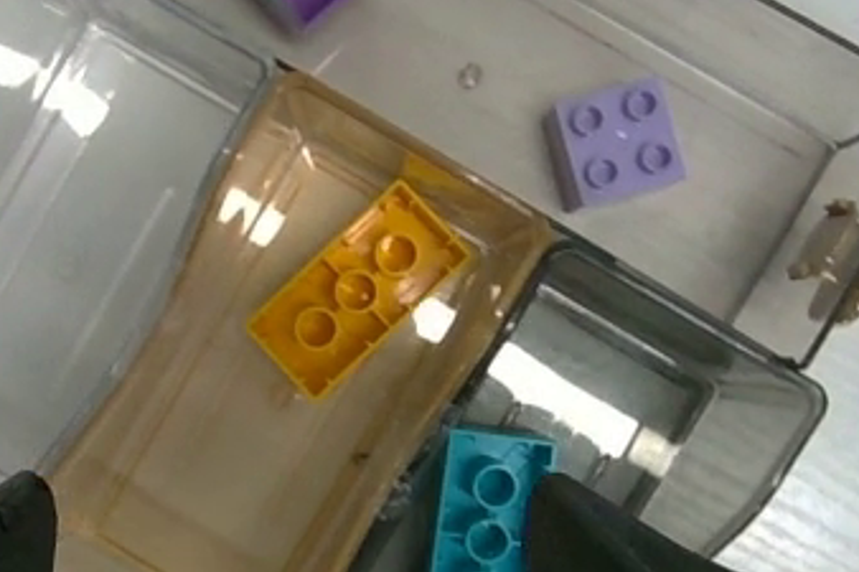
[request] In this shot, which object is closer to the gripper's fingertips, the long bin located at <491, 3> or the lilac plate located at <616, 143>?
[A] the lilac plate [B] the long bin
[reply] A
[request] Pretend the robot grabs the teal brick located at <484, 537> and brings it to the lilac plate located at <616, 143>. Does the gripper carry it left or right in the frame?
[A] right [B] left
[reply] A
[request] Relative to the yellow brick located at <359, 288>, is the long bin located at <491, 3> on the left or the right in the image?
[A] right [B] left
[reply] A
